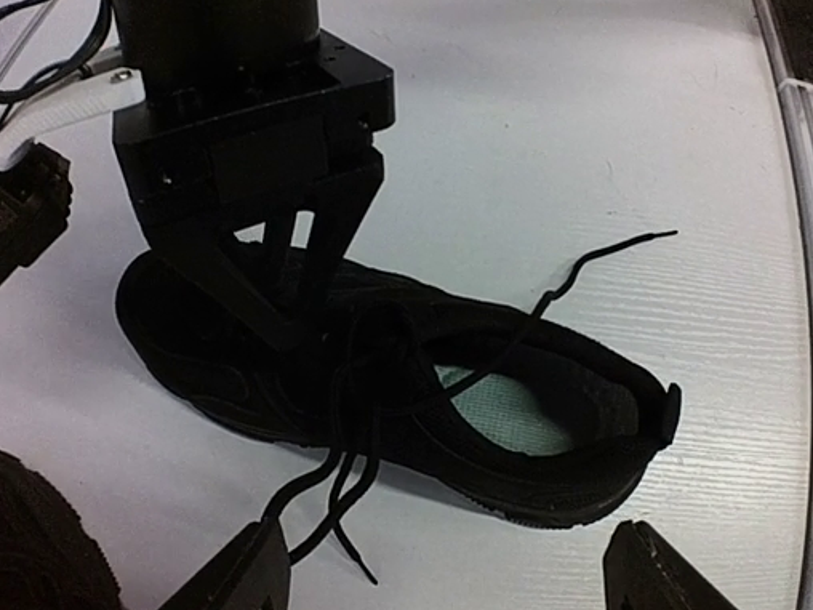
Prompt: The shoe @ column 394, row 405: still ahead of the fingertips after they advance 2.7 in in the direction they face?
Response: yes

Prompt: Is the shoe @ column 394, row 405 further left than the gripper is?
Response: yes

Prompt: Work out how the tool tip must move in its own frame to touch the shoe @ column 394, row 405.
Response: left 0.9 in, down 1.5 in, forward 3.6 in

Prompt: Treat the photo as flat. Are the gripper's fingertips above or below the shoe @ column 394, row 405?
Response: below

